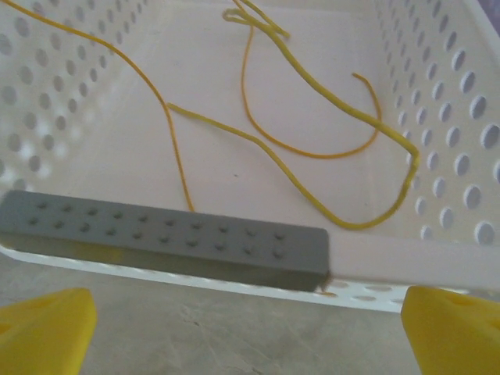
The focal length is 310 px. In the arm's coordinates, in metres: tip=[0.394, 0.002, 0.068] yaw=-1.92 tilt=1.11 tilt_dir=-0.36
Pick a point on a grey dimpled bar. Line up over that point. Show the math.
Grey dimpled bar: at (164, 238)
Spot straight below the gripper: (248, 304)
Error right in the image ≈ -0.019 m
Error up in the image ≈ 0.004 m
Image right, in the arm's axes = (cos(yaw), sin(yaw)) = (cos(-1.92), sin(-1.92)) = (-0.342, -0.940)
Image up, in the arm's axes = (-sin(yaw), cos(yaw)) = (0.940, -0.342)
Move = error right * image right + error up * image up = -0.019 * (-0.342, -0.940) + 0.004 * (0.940, -0.342) = (0.010, 0.016) m
Goal = tip + move = (0.394, 0.002) + (0.010, 0.016) = (0.404, 0.018) m
Distance to move = sqrt(0.010^2 + 0.016^2) = 0.019 m
Lined up already (within 0.02 m)? 0.019 < 0.02, so yes
